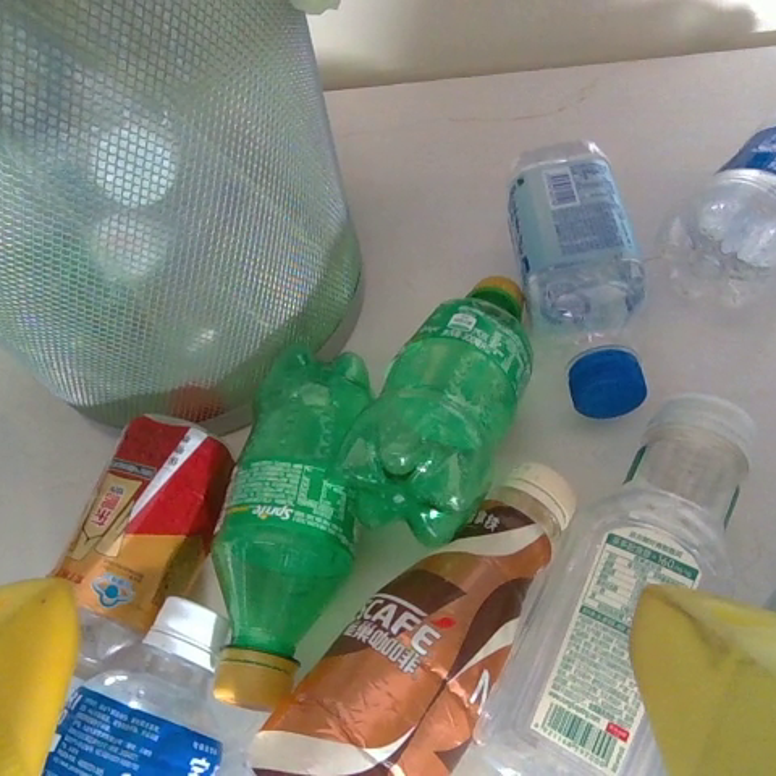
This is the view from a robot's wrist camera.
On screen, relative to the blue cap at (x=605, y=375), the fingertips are lower.
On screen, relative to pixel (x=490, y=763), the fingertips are higher.
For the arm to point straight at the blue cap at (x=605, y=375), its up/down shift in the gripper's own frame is 5 centimeters down.
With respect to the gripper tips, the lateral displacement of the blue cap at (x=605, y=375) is 11 centimeters to the right.
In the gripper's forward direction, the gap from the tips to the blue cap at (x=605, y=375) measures 19 centimeters.
